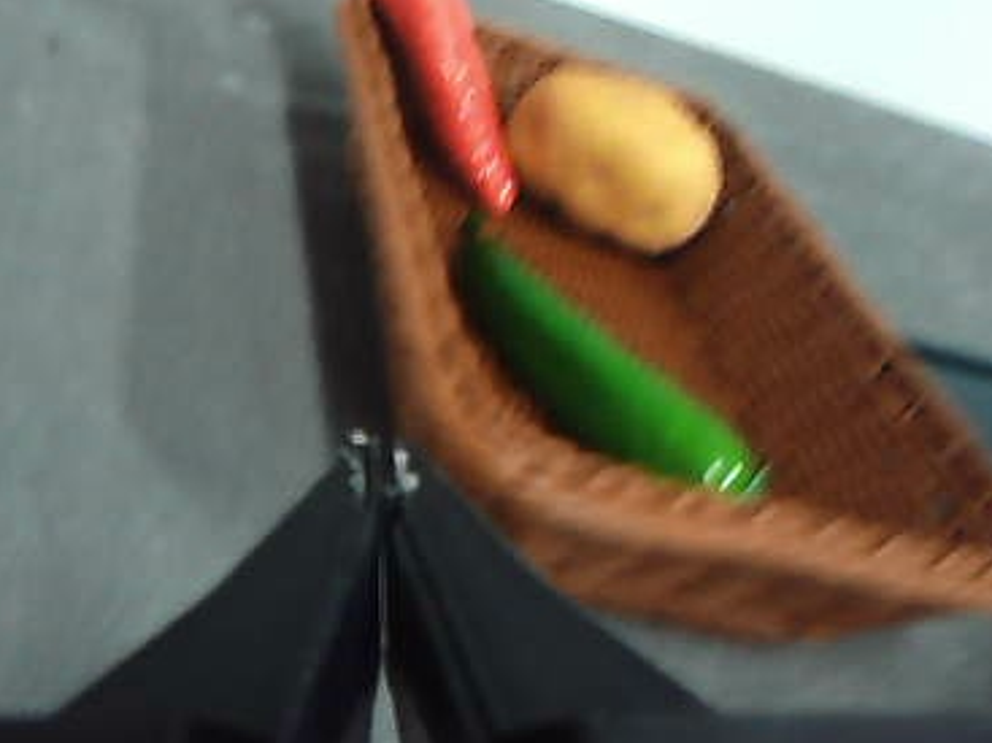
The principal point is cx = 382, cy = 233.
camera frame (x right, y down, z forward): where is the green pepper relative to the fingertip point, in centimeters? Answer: (6.7, 2.2, 24.7)
